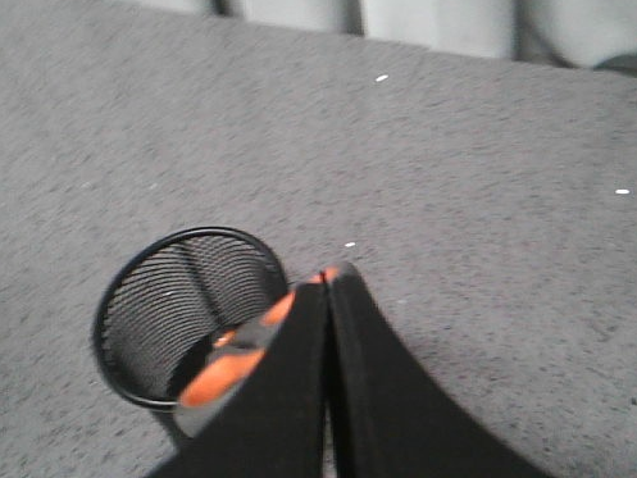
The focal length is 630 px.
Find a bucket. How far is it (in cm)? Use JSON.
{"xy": [189, 235], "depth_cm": 30.5}
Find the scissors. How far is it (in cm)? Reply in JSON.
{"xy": [226, 369], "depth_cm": 22.6}
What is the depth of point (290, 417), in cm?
7.0
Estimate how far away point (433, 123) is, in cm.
47.1
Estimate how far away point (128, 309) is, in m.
0.298
